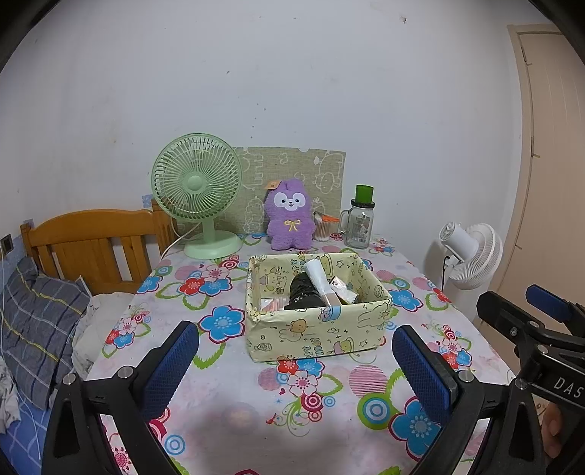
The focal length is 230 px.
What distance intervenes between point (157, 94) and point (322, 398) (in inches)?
34.64

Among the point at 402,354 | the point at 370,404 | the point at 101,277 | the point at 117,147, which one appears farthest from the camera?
the point at 101,277

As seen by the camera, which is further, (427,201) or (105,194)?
(427,201)

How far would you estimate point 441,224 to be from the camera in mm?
868

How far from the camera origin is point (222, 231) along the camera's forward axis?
71.3 centimetres

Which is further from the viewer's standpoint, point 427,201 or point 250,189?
point 427,201

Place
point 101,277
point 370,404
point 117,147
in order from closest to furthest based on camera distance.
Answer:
point 370,404 < point 117,147 < point 101,277

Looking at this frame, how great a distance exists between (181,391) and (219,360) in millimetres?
78

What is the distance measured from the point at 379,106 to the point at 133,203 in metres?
0.90

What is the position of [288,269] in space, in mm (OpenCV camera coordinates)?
(-8, 56, 407)

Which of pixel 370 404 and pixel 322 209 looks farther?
pixel 322 209

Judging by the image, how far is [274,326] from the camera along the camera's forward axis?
0.867 feet

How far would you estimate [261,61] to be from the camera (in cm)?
57.2

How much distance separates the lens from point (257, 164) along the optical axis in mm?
702

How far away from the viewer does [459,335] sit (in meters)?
0.33

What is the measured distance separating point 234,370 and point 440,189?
3.122 ft

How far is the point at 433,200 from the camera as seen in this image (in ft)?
2.69

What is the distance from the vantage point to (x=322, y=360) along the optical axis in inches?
11.93

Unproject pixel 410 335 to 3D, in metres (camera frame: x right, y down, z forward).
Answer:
(0.052, 0.042, 0.086)

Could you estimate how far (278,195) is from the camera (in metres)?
0.67

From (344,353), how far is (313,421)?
0.414 feet

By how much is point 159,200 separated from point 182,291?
0.732 feet

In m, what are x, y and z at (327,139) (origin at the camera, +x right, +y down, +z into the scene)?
(0.111, -0.318, 0.698)
